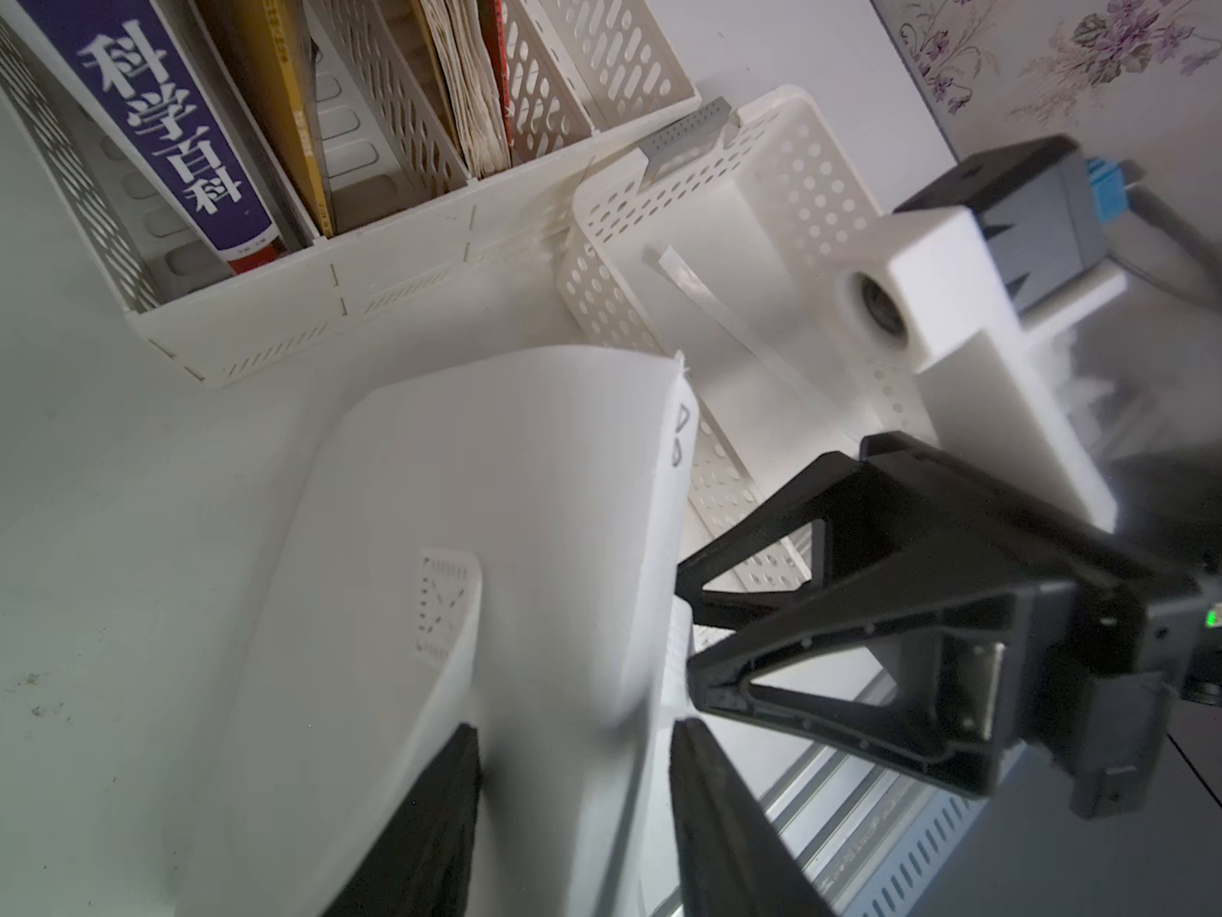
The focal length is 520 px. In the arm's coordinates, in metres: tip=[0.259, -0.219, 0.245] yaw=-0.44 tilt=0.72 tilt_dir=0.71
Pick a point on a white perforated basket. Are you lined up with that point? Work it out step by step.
White perforated basket: pixel (793, 151)
Spot straight below the gripper: (580, 743)
Offset right in the image ≈ 0.226 m
Offset up in the image ≈ 0.304 m
Image right, in the arm's axes = (cos(yaw), sin(yaw)) = (cos(-0.44), sin(-0.44)) = (0.905, -0.426)
Image up, in the arm's axes = (-sin(yaw), cos(yaw)) = (0.426, 0.905)
Move = offset right × image right + offset up × image up = 0.226 × (0.905, -0.426) + 0.304 × (0.426, 0.905) = (0.334, 0.179) m
Goal = tip + move = (0.259, -0.219) + (0.334, 0.179) = (0.593, -0.040) m
Distance to move = √(0.334² + 0.179²) = 0.379 m
Lined up (within 0.02 m)? 0.379 ≥ 0.02, so no
